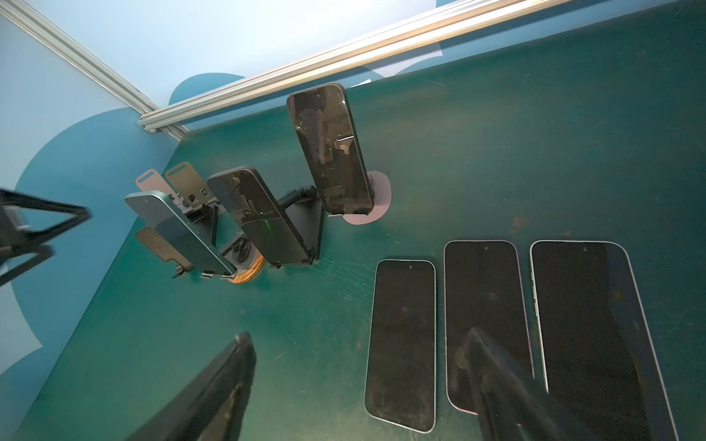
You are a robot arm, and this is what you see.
- Locate the flat phones at (401, 344) first; is the wooden-based stand at (250, 272) on its left or right side in the image?
= left
- are the fingers sitting to the right of the grey-based stand at (381, 195)?
= no
- Tell me: is the flat phones at (401, 344) closer to or farther from the camera than the wooden-based stand at (250, 272)?
= closer
